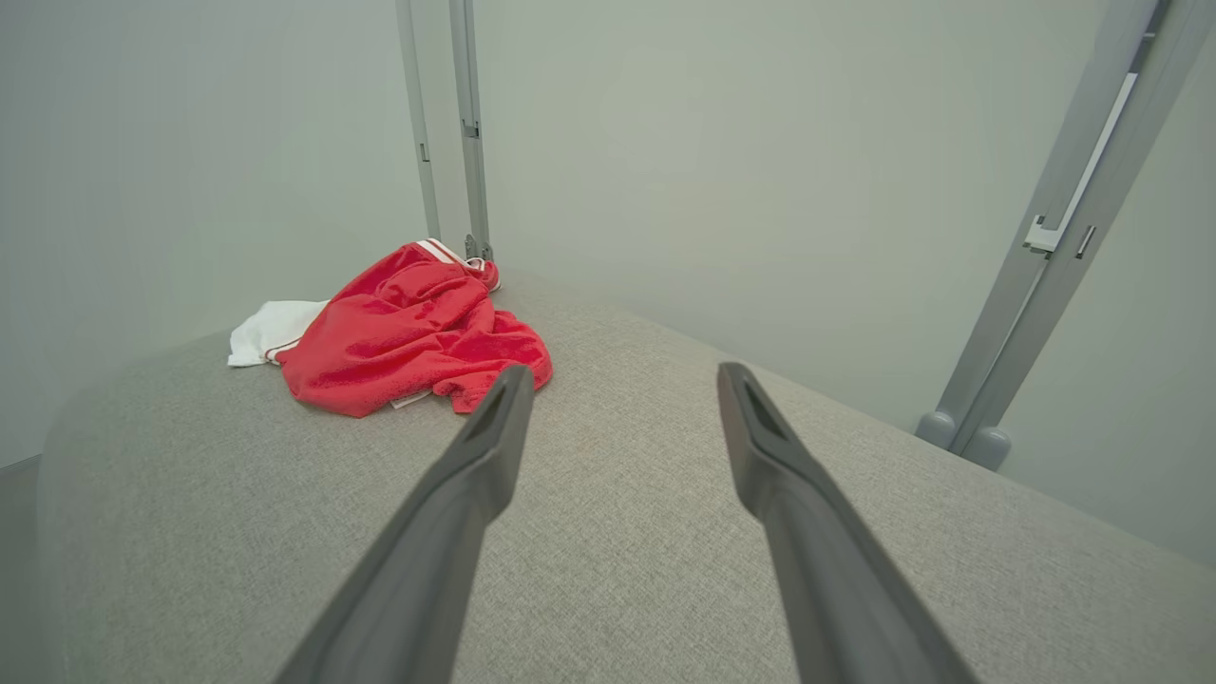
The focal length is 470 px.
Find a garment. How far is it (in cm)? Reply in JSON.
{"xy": [411, 335], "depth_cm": 34.6}
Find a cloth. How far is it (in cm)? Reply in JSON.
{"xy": [272, 329], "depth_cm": 38.4}
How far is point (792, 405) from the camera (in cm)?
35.6
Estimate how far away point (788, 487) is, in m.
0.076
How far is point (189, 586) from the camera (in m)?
0.205
